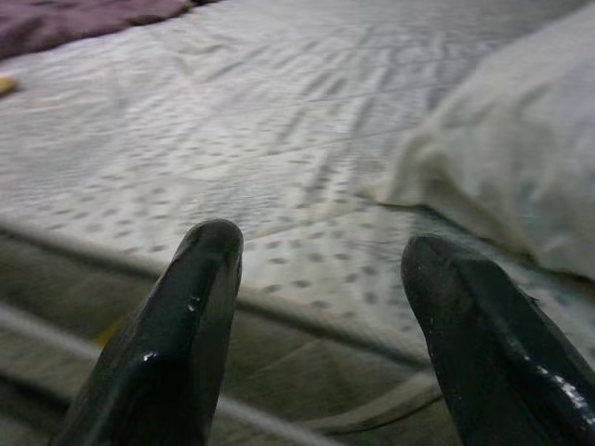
How far is the surface at (305, 229) located from the surface at (66, 229)?
(A) 0.323m (B) 0.169m
-> B
What is the depth value of the surface at (311, 278)?
(A) 0.231m (B) 0.079m (C) 0.135m (D) 0.046m
-> A
What's the depth to the surface at (21, 124)?
(A) 0.190m (B) 0.405m
-> B
Check if the surface at (305, 229) is closer to camera than the surface at (18, 360).
(A) No (B) Yes
-> B
